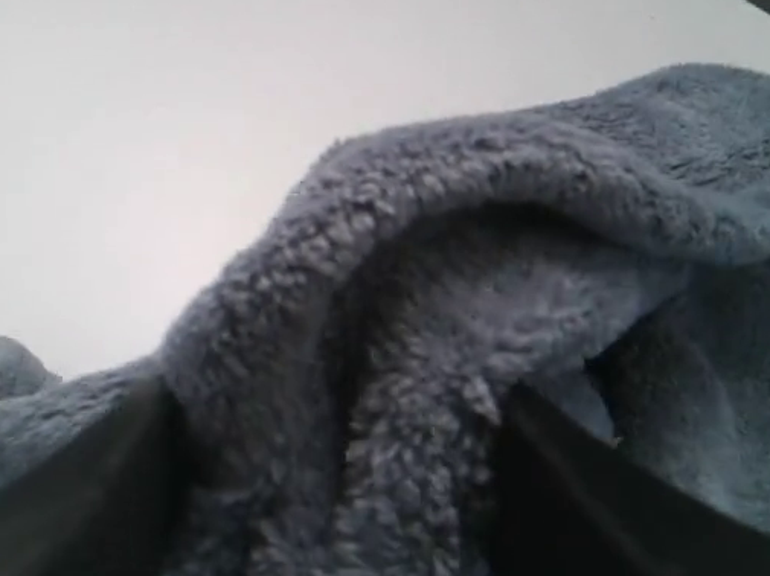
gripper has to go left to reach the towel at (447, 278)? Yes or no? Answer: no
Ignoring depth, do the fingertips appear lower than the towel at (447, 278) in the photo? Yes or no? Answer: yes
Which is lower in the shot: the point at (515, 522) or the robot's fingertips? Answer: the point at (515, 522)
